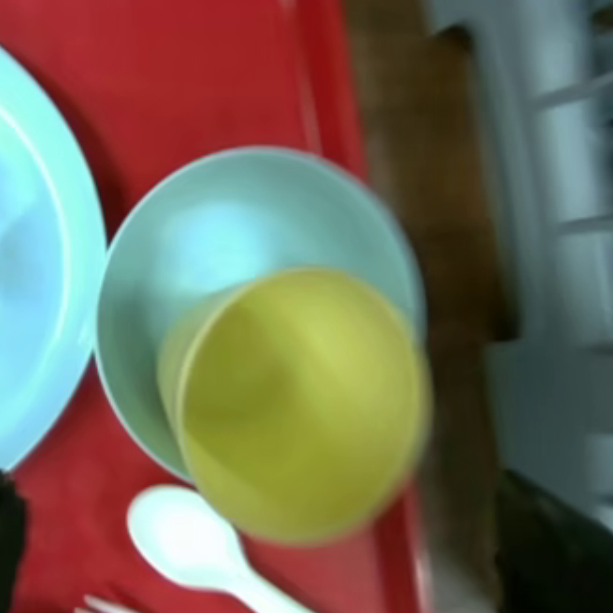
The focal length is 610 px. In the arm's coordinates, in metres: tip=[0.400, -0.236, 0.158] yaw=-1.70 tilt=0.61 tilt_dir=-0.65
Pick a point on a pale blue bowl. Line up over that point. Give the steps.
Pale blue bowl: pixel (261, 210)
Spot straight below the gripper: (165, 430)
Error right in the image ~ 0.050 m
Error up in the image ~ 0.074 m
Image right, in the arm's axes = (cos(yaw), sin(yaw)) = (cos(-1.70), sin(-1.70)) = (-0.129, -0.992)
Image up, in the arm's axes = (-sin(yaw), cos(yaw)) = (0.992, -0.129)
Move = error right * image right + error up * image up = 0.050 * (-0.129, -0.992) + 0.074 * (0.992, -0.129) = (0.067, -0.059) m
Goal = tip + move = (0.400, -0.236) + (0.067, -0.059) = (0.467, -0.295) m
Distance to move = sqrt(0.067**2 + (-0.059)**2) = 0.089 m
Lined up before moving (within 0.02 m)? 0.089 >= 0.02, so no
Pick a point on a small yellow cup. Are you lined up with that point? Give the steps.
Small yellow cup: pixel (295, 375)
Spot straight below the gripper: (165, 430)
Error right in the image ~ 0.049 m
Error up in the image ~ 0.011 m
Image right, in the arm's axes = (cos(yaw), sin(yaw)) = (cos(-1.70), sin(-1.70)) = (-0.129, -0.992)
Image up, in the arm's axes = (-sin(yaw), cos(yaw)) = (0.992, -0.129)
Move = error right * image right + error up * image up = 0.049 * (-0.129, -0.992) + 0.011 * (0.992, -0.129) = (0.005, -0.050) m
Goal = tip + move = (0.400, -0.236) + (0.005, -0.050) = (0.405, -0.286) m
Distance to move = sqrt(0.005**2 + (-0.050)**2) = 0.050 m
Lined up (within 0.02 m)? 0.050 >= 0.02, so no
